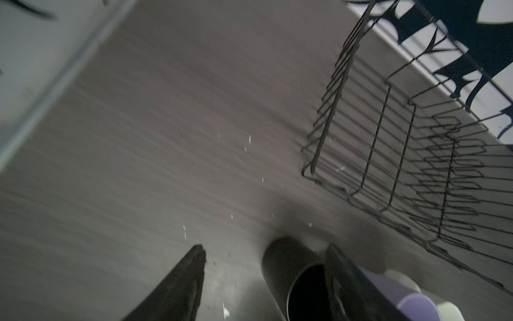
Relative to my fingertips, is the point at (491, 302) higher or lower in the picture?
In the picture, the point at (491, 302) appears lower than the fingertips.
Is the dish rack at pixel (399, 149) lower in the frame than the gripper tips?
No.
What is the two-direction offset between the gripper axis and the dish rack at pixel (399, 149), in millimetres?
It's 308 mm right and 83 mm down in the gripper's frame.
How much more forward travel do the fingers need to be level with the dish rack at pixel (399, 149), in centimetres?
29.7 cm in the pointing direction.
